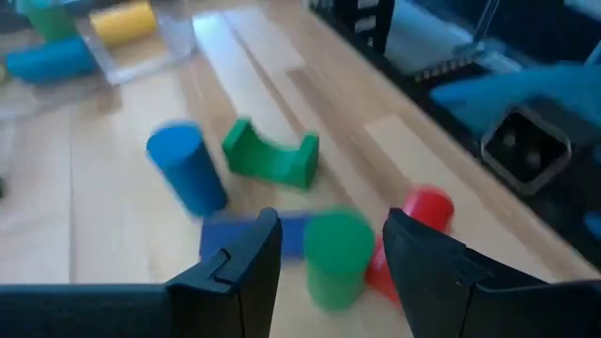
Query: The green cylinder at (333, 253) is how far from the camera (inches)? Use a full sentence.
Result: In this image, the depth of the green cylinder at (333, 253) is roughly 4.7 in.
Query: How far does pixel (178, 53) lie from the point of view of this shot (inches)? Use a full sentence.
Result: Pixel (178, 53) has a depth from the camera of 12.6 in.
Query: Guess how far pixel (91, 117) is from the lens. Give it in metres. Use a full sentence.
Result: Pixel (91, 117) lies at roughly 0.264 m from the camera.
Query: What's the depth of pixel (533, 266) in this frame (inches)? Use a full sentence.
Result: The distance from the camera to pixel (533, 266) is 6.8 in.
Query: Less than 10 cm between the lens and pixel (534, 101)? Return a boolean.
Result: False
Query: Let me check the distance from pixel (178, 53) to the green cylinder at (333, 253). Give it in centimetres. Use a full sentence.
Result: Measured in 3D, the distance from pixel (178, 53) to the green cylinder at (333, 253) is 29.2 cm.
